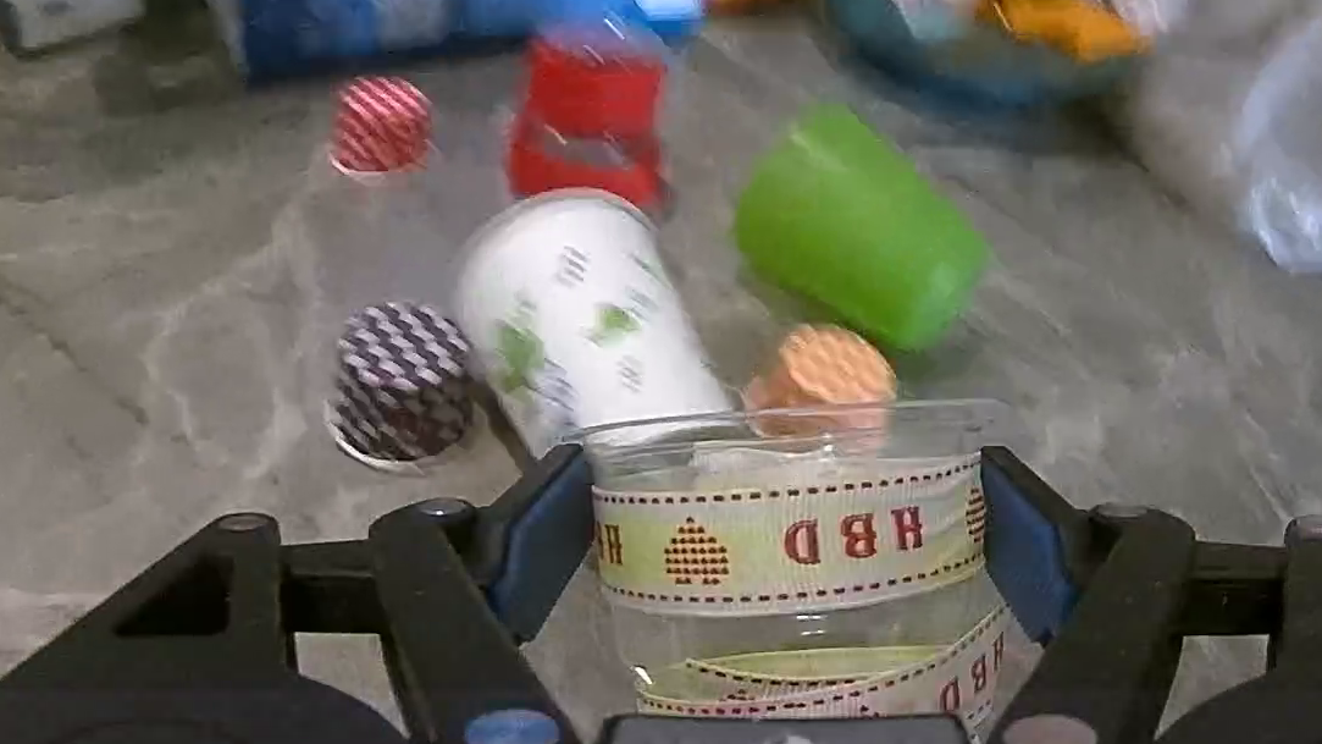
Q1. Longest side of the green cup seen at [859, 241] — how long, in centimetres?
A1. 9.9 cm

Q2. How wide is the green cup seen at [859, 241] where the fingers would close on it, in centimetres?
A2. 6.8 cm

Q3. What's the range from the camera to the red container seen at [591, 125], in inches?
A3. 14.2 in

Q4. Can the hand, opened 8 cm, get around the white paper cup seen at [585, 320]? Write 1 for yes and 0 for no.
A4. 1

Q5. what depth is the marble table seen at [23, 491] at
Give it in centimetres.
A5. 19.2 cm

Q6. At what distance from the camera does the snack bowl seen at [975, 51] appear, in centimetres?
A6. 54.8 cm

